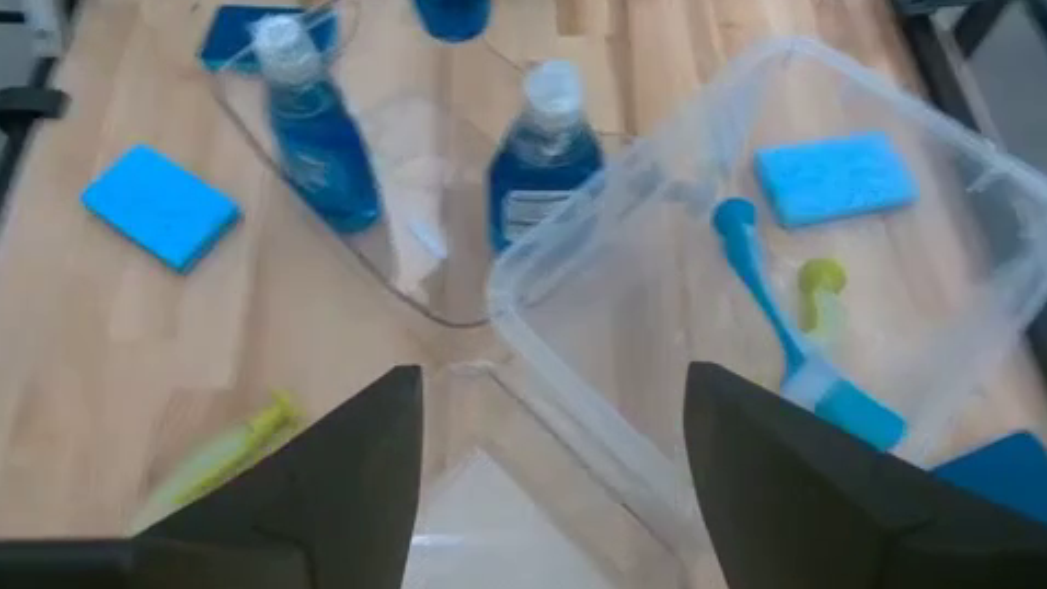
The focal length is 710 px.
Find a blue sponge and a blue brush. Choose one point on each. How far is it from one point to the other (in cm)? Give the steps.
Blue sponge: pixel (837, 178), depth ~ 52.0 cm
Blue brush: pixel (818, 388), depth ~ 29.3 cm
Difference in the image plane ~ 16.7 cm
Depth difference = 52.0 - 29.3 = 22.7 cm
Total distance = sqrt(difference in the image plane**2 + depth difference**2) = sqrt(16.7**2 + 22.7**2) = 28.2 cm
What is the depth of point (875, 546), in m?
0.062
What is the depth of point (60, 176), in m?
0.548
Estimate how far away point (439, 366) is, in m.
0.469
